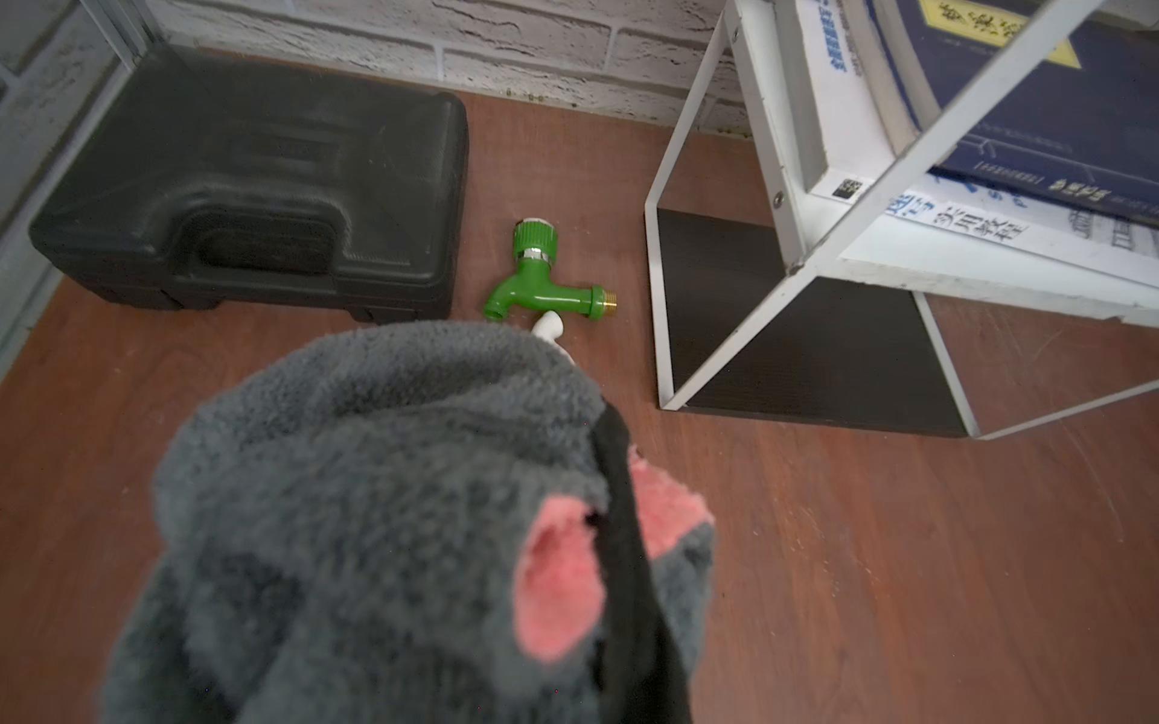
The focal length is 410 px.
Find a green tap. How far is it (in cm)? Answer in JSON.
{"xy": [529, 290], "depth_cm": 31.9}
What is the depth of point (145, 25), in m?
0.399
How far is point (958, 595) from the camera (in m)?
0.313
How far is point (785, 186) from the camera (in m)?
0.186
